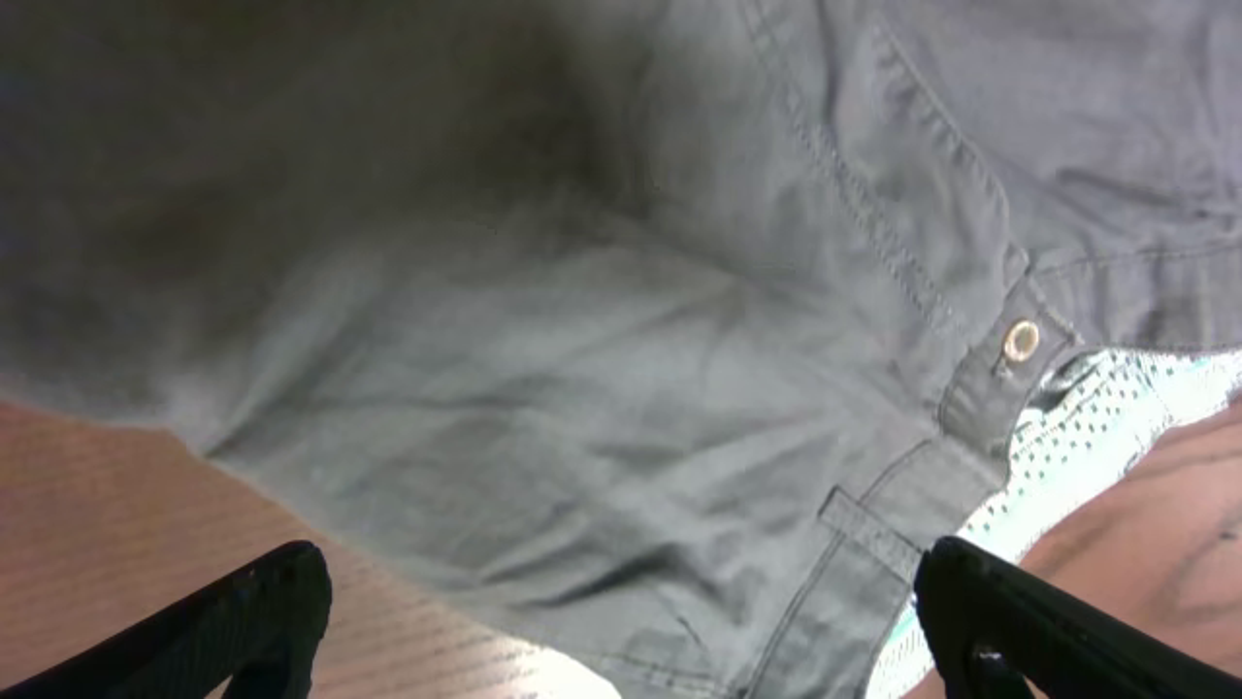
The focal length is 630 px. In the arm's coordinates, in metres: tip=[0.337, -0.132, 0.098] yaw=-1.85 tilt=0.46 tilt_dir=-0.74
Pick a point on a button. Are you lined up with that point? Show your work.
Button: at (1023, 332)
Spot straight below the gripper: (551, 441)
Offset right in the picture ≈ 0.172 m
Offset up in the picture ≈ 0.035 m
Picture right, in the arm's axes = (cos(yaw), sin(yaw)) = (cos(-1.85), sin(-1.85)) = (-0.276, -0.961)
Picture up, in the arm's axes = (-sin(yaw), cos(yaw)) = (0.961, -0.276)
Move = offset right × picture right + offset up × picture up = 0.172 × (-0.276, -0.961) + 0.035 × (0.961, -0.276) = (-0.014, -0.175) m
New position = tip + move = (0.337, -0.132) + (-0.014, -0.175) = (0.323, -0.307) m
Length of the move = √((-0.014)² + (-0.175)²) = 0.176 m
Lined up (within 0.02 m)? 0.176 ≥ 0.02, so no
